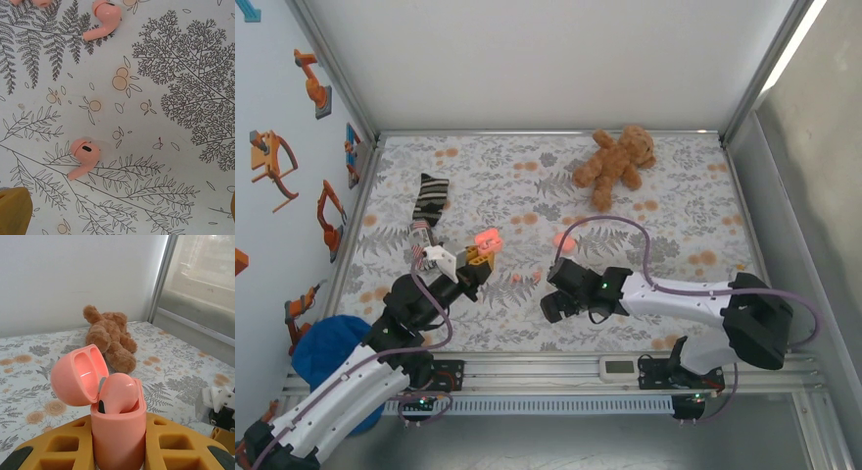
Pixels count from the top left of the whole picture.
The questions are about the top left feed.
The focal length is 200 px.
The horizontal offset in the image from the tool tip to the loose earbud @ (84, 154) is 3 centimetres left.
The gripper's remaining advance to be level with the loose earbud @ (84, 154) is 5 centimetres.
